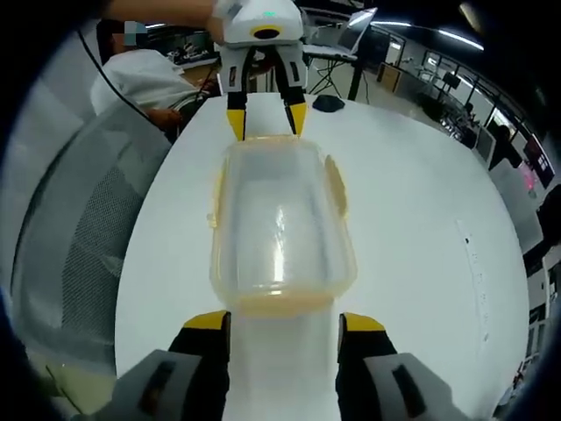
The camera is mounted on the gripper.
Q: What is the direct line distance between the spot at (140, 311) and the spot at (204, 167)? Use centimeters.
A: 23.8 centimeters
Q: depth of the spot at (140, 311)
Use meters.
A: 0.159 meters
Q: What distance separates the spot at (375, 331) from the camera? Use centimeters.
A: 7.3 centimeters
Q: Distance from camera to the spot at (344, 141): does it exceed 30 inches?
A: no
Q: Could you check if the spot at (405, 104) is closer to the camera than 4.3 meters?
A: yes
